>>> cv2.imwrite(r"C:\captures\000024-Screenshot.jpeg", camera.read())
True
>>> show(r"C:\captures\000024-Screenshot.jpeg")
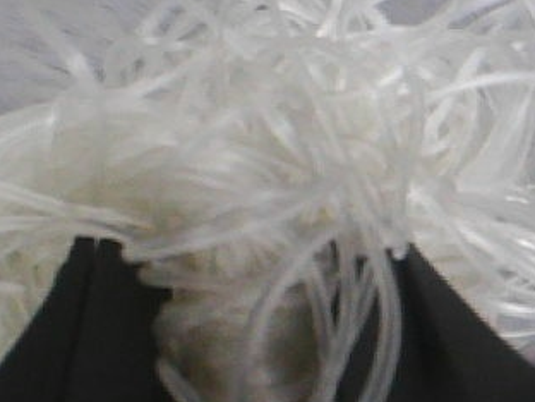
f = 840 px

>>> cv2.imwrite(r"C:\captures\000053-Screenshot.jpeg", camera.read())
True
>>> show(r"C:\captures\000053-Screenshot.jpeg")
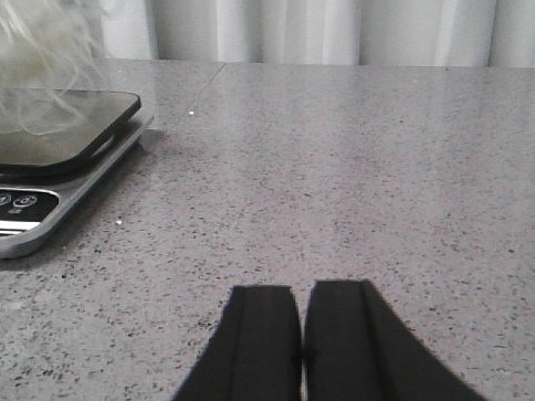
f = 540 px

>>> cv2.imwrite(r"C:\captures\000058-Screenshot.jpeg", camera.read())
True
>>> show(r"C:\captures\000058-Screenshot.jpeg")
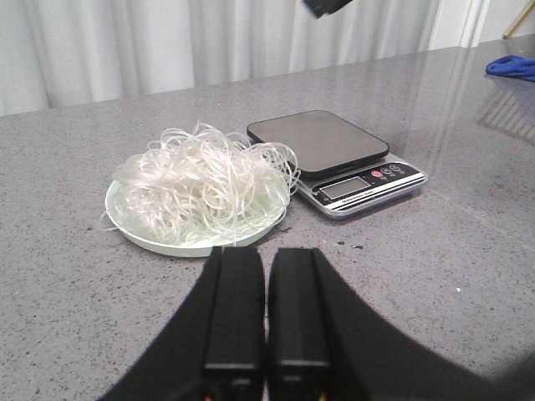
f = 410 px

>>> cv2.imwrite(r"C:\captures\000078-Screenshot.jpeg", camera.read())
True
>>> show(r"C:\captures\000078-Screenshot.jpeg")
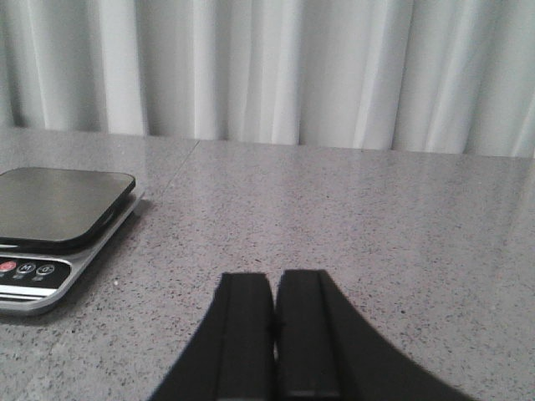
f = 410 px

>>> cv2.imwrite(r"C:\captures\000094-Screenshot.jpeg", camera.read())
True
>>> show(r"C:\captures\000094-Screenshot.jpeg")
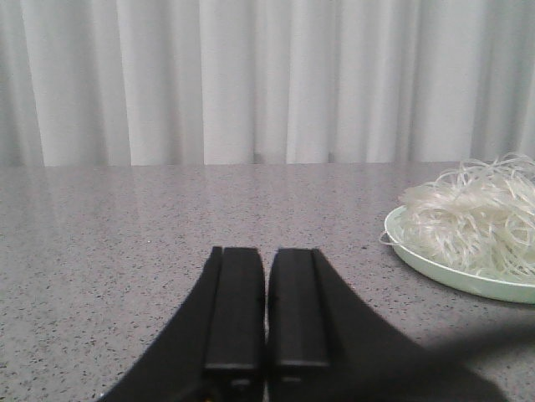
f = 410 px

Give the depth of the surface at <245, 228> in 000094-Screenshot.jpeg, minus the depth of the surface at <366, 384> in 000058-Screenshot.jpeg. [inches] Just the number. 15.1
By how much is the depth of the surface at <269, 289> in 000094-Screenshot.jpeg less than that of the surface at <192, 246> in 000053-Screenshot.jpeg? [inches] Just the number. 8.5
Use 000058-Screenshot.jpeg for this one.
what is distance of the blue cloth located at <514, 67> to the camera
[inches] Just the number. 34.6
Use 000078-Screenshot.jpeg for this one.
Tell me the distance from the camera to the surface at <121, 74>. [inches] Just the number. 27.5
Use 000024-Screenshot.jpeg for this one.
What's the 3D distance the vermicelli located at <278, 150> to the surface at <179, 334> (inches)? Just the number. 1.3
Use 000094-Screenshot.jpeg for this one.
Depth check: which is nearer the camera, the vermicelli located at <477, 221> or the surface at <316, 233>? vermicelli located at <477, 221>
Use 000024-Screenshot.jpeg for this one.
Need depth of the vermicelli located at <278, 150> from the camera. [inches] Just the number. 4.8
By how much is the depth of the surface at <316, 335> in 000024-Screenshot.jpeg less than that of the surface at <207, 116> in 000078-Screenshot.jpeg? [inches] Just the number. 24.7
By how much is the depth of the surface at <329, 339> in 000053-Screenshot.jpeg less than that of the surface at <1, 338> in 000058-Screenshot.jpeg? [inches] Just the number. 7.9
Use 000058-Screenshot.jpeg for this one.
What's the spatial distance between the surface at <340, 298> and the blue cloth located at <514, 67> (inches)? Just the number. 38.5
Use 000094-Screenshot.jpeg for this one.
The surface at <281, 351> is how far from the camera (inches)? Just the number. 3.0
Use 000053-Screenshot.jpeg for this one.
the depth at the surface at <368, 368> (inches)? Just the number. 3.2
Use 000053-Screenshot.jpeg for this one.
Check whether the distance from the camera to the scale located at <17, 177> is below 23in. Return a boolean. True
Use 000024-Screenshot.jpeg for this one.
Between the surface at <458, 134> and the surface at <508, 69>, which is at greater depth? surface at <508, 69>
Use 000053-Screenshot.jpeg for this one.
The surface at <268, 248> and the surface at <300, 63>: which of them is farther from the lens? surface at <300, 63>
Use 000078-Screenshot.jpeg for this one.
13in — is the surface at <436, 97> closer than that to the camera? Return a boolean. False
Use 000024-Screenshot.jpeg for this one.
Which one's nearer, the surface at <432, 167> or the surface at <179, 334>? surface at <179, 334>
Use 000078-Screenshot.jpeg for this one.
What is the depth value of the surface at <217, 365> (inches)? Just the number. 2.8
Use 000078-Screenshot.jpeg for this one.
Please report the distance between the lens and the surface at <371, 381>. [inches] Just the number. 2.6
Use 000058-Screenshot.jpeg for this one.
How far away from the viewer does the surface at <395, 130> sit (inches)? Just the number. 24.4
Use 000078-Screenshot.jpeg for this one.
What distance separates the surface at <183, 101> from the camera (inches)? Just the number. 28.9
